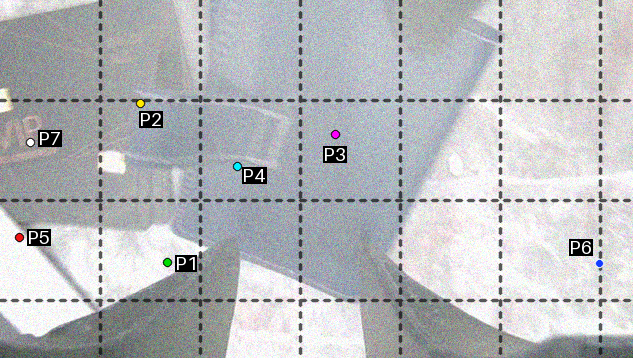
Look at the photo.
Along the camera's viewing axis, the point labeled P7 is 17.3 centimetres out.
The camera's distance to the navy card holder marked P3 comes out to 14.1 centimetres.
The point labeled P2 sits 11.6 centimetres from the camera.
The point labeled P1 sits 19.0 centimetres from the camera.
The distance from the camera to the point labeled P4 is 14.8 centimetres.
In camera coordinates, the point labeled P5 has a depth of 18.6 centimetres.
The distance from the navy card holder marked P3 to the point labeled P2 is 5.8 centimetres.
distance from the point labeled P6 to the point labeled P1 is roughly 18.5 centimetres
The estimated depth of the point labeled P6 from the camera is 18.7 centimetres.
